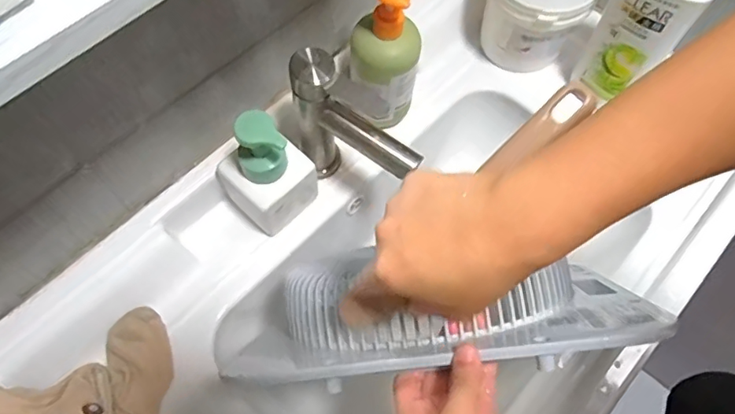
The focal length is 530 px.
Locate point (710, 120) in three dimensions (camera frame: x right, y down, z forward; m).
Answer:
(0.140, -0.035, 0.216)

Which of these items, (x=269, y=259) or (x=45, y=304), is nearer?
(x=45, y=304)

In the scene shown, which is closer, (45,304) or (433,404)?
(433,404)

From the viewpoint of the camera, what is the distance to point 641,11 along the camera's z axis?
526 mm

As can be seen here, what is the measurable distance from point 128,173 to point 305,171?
6.76 inches

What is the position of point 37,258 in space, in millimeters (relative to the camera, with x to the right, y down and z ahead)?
(-296, 46, 475)

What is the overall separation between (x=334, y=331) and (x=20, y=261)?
0.945 ft

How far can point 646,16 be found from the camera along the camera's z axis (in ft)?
1.730

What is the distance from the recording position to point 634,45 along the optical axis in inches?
21.96

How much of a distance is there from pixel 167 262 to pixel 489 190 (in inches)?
15.54

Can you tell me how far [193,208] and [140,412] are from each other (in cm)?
20.2

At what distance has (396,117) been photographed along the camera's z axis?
2.041 ft

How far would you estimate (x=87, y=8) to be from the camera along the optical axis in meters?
0.250

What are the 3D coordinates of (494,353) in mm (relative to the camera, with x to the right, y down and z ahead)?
(86, 98, 357)

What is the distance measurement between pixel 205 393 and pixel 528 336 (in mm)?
300

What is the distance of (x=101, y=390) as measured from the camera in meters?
0.487

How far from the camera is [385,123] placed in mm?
622

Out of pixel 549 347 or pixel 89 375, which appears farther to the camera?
pixel 89 375

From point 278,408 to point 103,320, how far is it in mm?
194

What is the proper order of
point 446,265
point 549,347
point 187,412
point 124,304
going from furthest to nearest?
point 124,304
point 187,412
point 549,347
point 446,265

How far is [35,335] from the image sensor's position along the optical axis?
491 mm

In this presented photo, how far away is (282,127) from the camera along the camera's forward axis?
58.4cm

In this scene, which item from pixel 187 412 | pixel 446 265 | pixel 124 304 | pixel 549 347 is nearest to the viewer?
pixel 446 265
